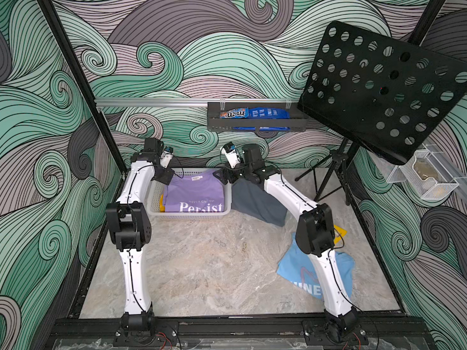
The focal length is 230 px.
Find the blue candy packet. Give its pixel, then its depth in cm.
(263, 113), 93.7 cm
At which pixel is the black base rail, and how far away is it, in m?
(160, 332), 0.740 m
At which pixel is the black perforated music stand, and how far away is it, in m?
(371, 88), 0.660 m
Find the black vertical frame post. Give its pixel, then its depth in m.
(61, 30), 0.766 m
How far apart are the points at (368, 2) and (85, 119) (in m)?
1.090
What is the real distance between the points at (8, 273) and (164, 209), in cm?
51.0
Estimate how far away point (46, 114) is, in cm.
73.3
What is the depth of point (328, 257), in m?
0.635
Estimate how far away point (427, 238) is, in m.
0.768
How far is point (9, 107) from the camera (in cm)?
60.7
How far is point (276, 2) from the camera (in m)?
0.731
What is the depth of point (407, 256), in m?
0.849
